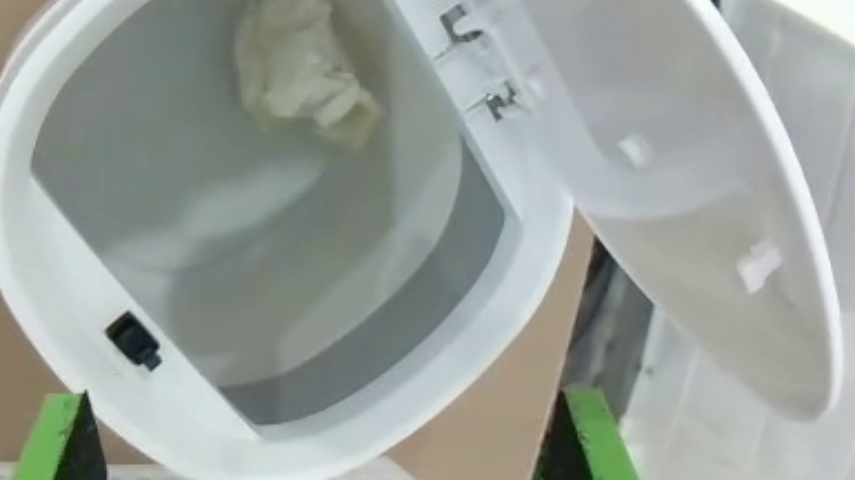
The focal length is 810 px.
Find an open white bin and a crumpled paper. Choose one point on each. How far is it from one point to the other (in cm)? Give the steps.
Open white bin: at (34, 187), depth ≈ 15.7 cm
Crumpled paper: at (305, 63), depth ≈ 27.2 cm
Difference in the image plane ≈ 6.5 cm
Depth difference = 27.2 - 15.7 = 11.5 cm
Straight-line distance = sqrt(difference in the image plane^2 + depth difference^2) = sqrt(6.5^2 + 11.5^2) = 13.2 cm
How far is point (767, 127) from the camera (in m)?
0.078
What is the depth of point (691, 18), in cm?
8.0
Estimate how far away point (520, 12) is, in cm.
14.9
